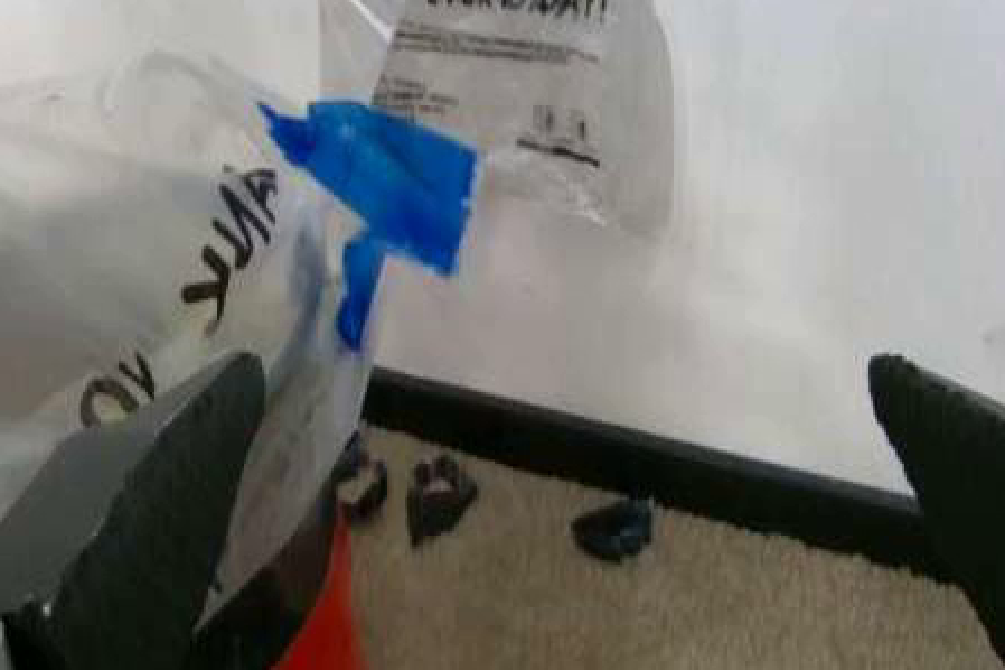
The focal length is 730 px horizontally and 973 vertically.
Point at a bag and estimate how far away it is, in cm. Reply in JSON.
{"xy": [527, 41], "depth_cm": 47.1}
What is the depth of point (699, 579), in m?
0.541
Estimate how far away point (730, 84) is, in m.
0.429
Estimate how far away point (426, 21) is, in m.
0.493
